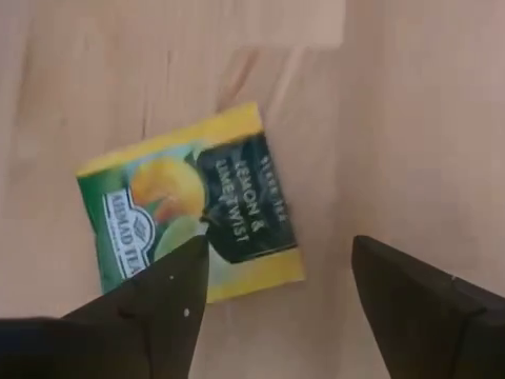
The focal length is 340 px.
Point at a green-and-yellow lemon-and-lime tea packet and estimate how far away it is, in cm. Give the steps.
Location: (186, 184)
Endpoints: (95, 242), (281, 189)
Span in the image = √((281 − 95)² + (242 − 189)²) = 193 px
Actual span ≈ 7.4 cm
Distance = focal length × actual span ÷ span in the image = 340 × 7.4 ÷ 193 = 13.0 cm
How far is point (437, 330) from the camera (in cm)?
6.7
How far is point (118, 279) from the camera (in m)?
0.128
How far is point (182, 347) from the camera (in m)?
0.077
